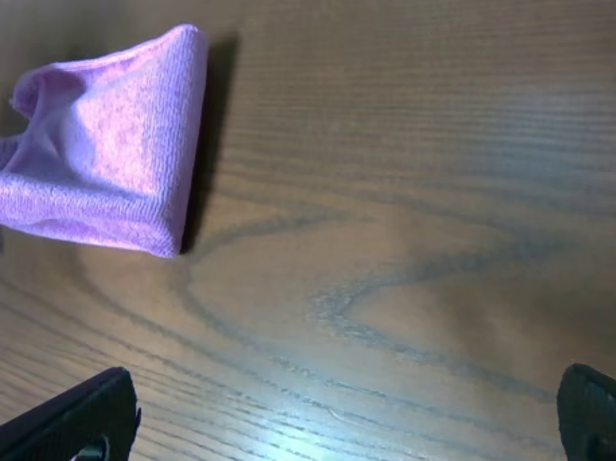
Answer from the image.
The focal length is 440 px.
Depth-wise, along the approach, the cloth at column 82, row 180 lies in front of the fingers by 7 in.
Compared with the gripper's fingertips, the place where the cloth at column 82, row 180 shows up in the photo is higher.
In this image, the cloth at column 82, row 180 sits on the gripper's left.
